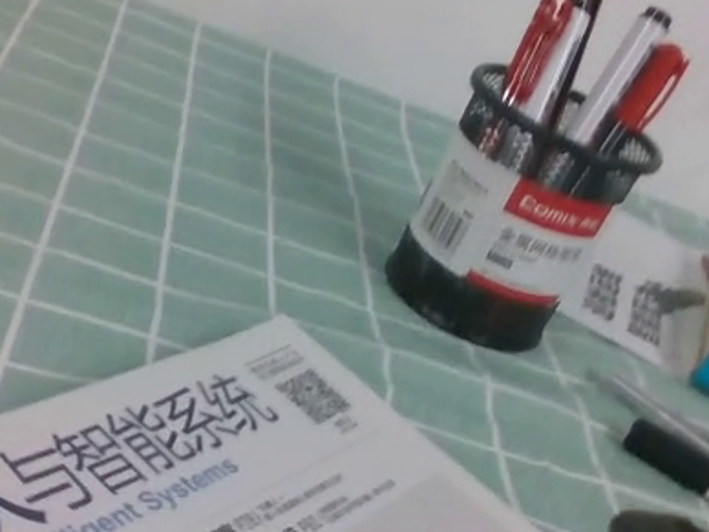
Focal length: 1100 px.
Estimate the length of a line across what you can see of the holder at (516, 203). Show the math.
True size ≈ 12.7 cm
Edge pixels: (467, 338), (577, 93)
Size in the image = √((577 − 467)² + (338 − 93)²) = 269 px
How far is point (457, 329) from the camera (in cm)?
50.1
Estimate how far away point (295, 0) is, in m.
0.74
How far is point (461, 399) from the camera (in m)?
0.46
